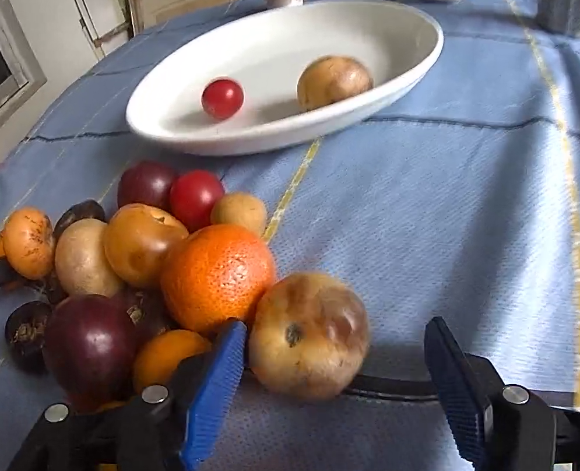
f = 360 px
1. closest to cam between the spot at 249,424 and the spot at 381,6?
spot at 249,424
2. closest to cam between the spot at 110,278 and the spot at 405,319?
spot at 405,319
3. closest to cam between the spot at 327,415 and the spot at 432,108?
spot at 327,415
4. Could you estimate how far the spot at 129,320 is from the camera (centimeters)?
12.4
5. What distance separates the spot at 381,6 from the spot at 432,108 (centimeters)?
15.4
